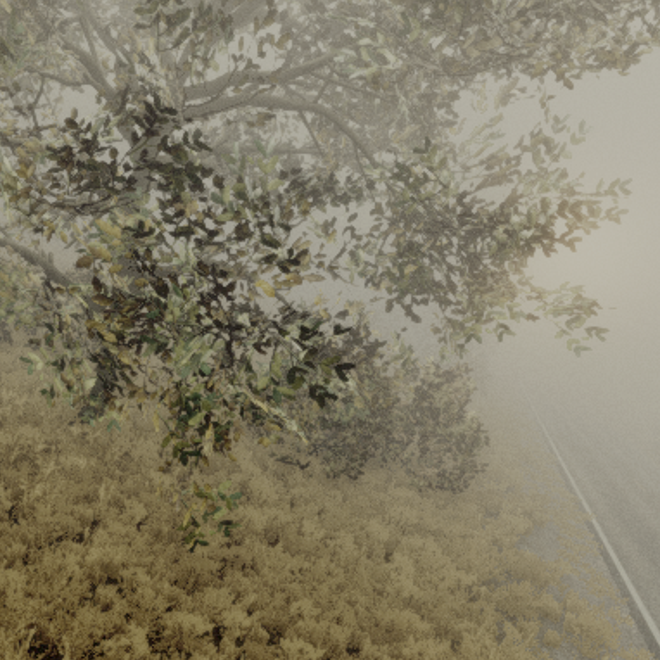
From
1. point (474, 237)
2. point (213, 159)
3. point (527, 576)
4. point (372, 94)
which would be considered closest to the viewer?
point (474, 237)

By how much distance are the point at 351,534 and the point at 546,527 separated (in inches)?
336

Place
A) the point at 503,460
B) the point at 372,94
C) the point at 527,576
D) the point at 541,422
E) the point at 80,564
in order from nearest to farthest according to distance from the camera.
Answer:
1. the point at 80,564
2. the point at 372,94
3. the point at 527,576
4. the point at 503,460
5. the point at 541,422

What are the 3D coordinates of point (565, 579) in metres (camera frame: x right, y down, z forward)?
(5.55, 6.03, 13.64)

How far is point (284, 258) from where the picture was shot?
582 cm

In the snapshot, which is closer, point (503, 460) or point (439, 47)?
point (439, 47)

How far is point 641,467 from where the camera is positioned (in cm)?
3430

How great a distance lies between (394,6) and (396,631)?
934 cm

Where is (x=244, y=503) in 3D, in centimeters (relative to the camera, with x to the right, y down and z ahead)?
(-178, 361, 1100)

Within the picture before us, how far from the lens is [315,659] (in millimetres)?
6786

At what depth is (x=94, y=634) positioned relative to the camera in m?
5.78

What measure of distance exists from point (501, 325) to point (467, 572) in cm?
598

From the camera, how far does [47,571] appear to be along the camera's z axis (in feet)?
21.3

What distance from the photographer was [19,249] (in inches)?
397

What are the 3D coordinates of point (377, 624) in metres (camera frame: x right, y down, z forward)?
(0.77, 4.95, 9.04)

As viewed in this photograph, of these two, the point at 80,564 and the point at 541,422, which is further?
the point at 541,422

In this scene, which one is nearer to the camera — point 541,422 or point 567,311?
point 567,311

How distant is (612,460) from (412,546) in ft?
84.9

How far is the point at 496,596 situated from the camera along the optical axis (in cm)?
1085

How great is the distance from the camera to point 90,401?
25.5ft

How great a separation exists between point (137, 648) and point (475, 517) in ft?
36.7

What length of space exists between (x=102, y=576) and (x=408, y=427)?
1074 centimetres
